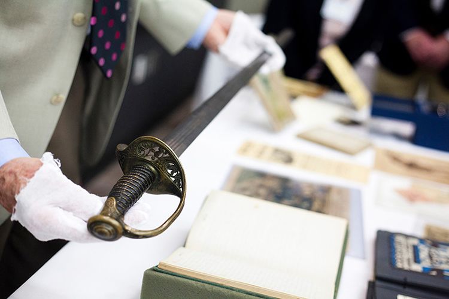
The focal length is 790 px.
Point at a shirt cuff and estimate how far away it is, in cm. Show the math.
Position in the image: (202, 29)
Edges: (191, 48), (215, 7)
Size in pixels = √((215 − 191)² + (48 − 7)²) = 48 px
Actual size ≈ 9.9 cm
Depth = focal length × actual size ÷ size in pixels = 790 × 9.9 ÷ 48 = 162.9 cm
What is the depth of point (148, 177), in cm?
101.6
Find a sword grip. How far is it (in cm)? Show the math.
Position in the image: (136, 182)
Edges: (105, 240), (167, 146)
Size in pixels = √((167 − 105)² + (240 − 146)²) = 113 px
Actual size ≈ 14.6 cm
Depth = focal length × actual size ÷ size in pixels = 790 × 14.6 ÷ 113 = 102.1 cm
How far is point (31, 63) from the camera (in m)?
1.281
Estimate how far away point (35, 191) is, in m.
0.974
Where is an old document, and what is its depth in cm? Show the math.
Position in the image: (305, 161)
Edges: (240, 147), (369, 174)
Size in pixels = √((369 − 240)² + (174 − 147)²) = 132 px
Actual size ≈ 28.1 cm
Depth = focal length × actual size ÷ size in pixels = 790 × 28.1 ÷ 132 = 168.2 cm
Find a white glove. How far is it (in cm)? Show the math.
Position in the image: (62, 206)
Edges: (15, 197), (146, 220)
Size in pixels = √((146 − 15)² + (220 − 197)²) = 133 px
Actual size ≈ 16.4 cm
Depth = focal length × actual size ÷ size in pixels = 790 × 16.4 ÷ 133 = 97.4 cm
